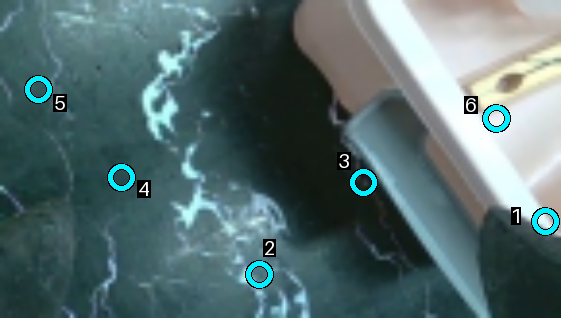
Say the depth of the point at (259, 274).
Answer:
about 35 cm
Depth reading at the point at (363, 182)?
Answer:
about 36 cm
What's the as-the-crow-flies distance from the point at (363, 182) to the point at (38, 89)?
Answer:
about 17 cm
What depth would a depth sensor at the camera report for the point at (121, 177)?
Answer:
about 32 cm
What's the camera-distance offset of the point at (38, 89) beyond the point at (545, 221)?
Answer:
about 9 cm
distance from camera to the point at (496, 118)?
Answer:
about 38 cm
